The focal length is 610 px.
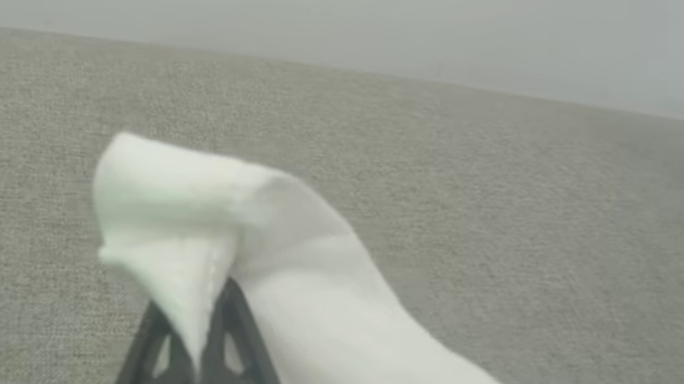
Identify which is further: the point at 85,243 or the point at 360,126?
the point at 360,126

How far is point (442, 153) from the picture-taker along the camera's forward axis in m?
0.320

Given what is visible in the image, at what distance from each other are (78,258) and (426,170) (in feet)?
0.557

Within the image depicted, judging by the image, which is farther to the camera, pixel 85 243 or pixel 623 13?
pixel 623 13

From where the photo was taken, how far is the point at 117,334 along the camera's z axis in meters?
0.164

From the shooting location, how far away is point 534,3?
0.602m

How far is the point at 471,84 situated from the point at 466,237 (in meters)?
0.396

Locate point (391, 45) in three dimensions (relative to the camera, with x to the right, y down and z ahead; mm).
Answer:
(41, -130, 579)

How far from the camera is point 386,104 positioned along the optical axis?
357 millimetres

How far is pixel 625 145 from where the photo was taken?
408 mm

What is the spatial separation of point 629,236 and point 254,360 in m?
0.264

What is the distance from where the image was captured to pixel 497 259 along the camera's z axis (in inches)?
10.02

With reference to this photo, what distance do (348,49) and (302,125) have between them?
0.280 m

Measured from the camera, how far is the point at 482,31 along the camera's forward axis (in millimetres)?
602

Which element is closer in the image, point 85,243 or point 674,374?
point 85,243

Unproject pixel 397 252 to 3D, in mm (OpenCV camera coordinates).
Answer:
(20, 23, 237)

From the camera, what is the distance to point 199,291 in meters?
0.085
